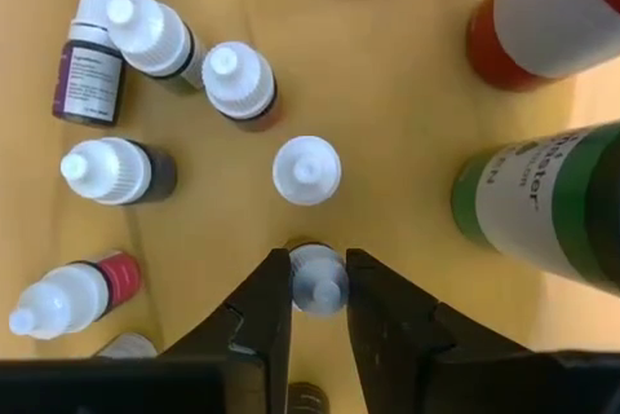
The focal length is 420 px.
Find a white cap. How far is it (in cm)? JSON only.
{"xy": [306, 162], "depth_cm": 9.6}
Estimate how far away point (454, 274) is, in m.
0.139
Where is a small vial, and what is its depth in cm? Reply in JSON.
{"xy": [156, 42], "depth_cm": 10.2}
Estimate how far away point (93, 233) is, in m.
0.145
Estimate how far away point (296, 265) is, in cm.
10.0
